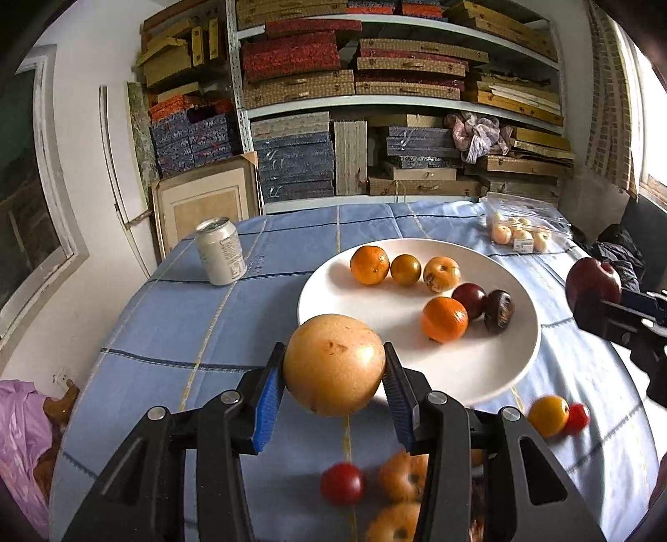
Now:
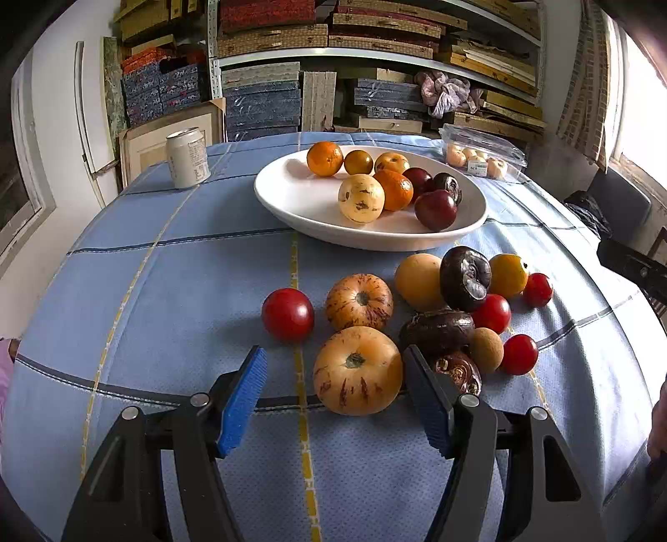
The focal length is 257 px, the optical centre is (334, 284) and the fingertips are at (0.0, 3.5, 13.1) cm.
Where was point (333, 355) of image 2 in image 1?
[384, 529]
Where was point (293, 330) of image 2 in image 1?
[347, 498]
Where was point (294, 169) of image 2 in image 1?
[337, 277]
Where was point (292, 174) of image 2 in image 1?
[336, 283]
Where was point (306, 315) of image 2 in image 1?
[359, 486]
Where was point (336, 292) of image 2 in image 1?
[389, 474]
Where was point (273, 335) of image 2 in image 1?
[329, 500]
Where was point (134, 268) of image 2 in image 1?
[179, 393]
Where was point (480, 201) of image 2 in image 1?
[531, 314]
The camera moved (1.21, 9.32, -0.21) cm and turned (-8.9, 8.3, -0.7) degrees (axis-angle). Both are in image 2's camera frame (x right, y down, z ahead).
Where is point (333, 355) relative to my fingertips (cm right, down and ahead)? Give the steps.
In image 1: (384, 529)
Lens distortion: too large to triangulate
Depth ≈ 12.1 cm
Right of the camera ≈ 0.0 cm
Down from the camera ≈ 3.5 cm
From the fingertips = (right, down, depth) - fingertips = (0.0, 3.5, 12.1) - (0.0, 3.5, 13.1) = (0.0, 0.0, -1.0) cm
Would the fingertips close on that exact spot? yes
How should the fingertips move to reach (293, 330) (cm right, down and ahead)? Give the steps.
In image 1: (347, 498)
Lens distortion: too large to triangulate
Depth ≈ 14.3 cm
Right of the camera = (x - centre x) · depth / focal length = (293 - 334) · 14.3 / 257 = -2.3 cm
Down from the camera = (y - centre y) · depth / focal length = (330 - 284) · 14.3 / 257 = 2.6 cm
From the fingertips = (right, down, depth) - fingertips = (-2.3, 2.6, 14.3) - (0.0, 3.5, 13.1) = (-2.3, -0.9, 1.2) cm
Would the fingertips close on that exact spot? maybe
